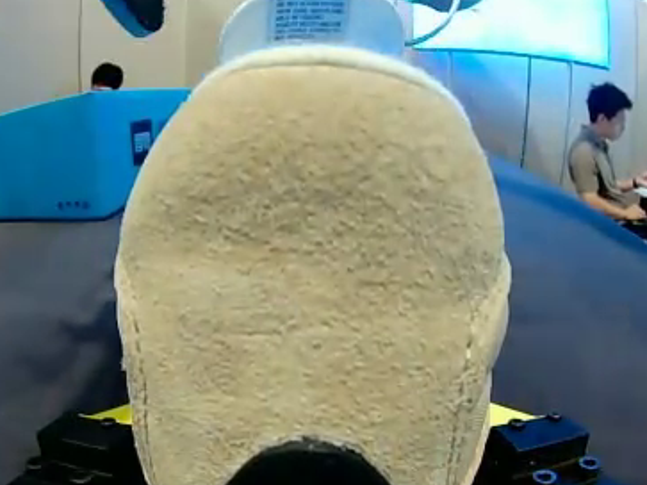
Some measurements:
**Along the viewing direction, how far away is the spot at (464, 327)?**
approx. 2.3 in

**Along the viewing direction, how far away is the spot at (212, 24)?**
approx. 89.3 in

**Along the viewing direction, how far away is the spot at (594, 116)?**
approx. 60.4 in

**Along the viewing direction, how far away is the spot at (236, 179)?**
approx. 2.2 in

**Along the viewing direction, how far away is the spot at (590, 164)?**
approx. 59.6 in

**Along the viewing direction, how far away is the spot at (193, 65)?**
approx. 95.1 in

